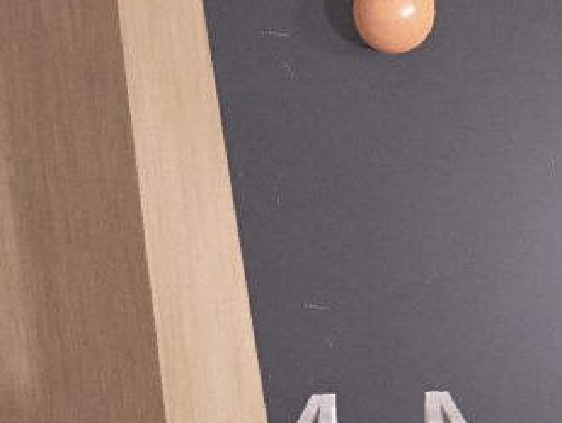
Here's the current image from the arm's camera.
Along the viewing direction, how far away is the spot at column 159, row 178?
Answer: 39.5 centimetres
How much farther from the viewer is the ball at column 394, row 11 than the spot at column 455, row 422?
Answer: 22.1 centimetres
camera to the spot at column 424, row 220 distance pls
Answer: 36.4 centimetres
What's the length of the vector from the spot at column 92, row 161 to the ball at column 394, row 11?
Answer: 92.7 centimetres
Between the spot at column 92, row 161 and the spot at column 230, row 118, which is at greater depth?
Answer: the spot at column 92, row 161
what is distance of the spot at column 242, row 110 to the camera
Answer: 38.1 centimetres
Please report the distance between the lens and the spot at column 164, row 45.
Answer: 38.9 centimetres
